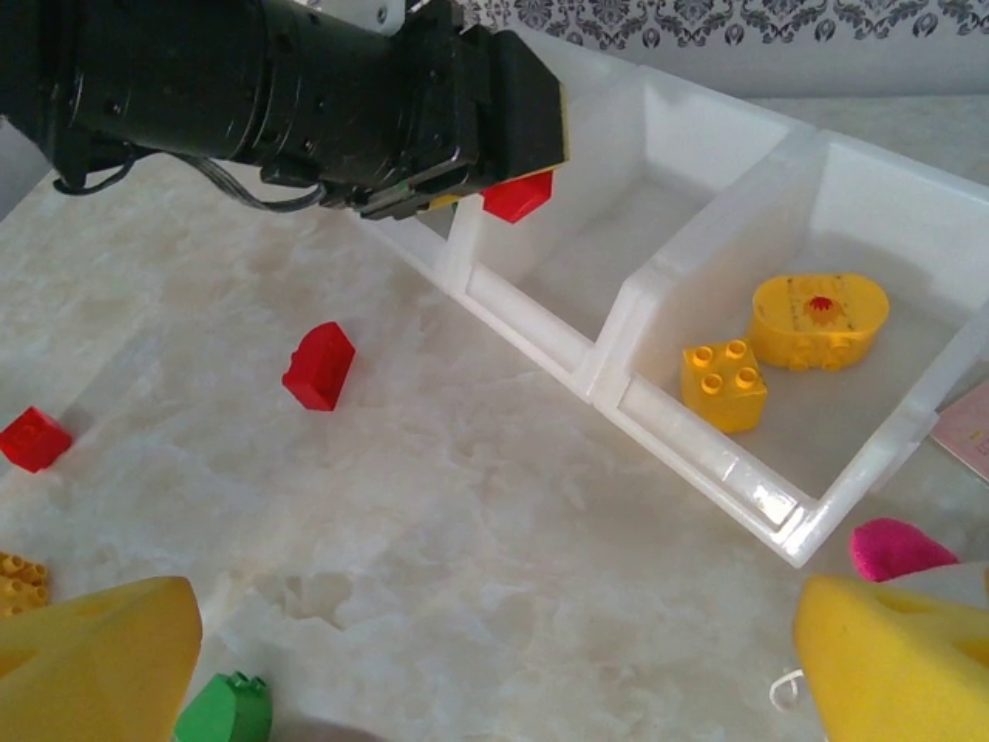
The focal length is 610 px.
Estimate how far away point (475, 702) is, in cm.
27.4
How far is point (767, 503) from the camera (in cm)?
25.5
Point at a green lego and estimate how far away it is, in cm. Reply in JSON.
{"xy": [232, 710], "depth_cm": 26.4}
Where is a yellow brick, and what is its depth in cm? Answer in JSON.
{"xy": [722, 387], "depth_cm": 28.6}
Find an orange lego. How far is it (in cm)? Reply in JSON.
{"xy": [812, 320], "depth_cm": 30.3}
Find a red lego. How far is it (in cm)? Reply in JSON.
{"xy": [314, 377], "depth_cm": 36.2}
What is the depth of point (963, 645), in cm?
7.0
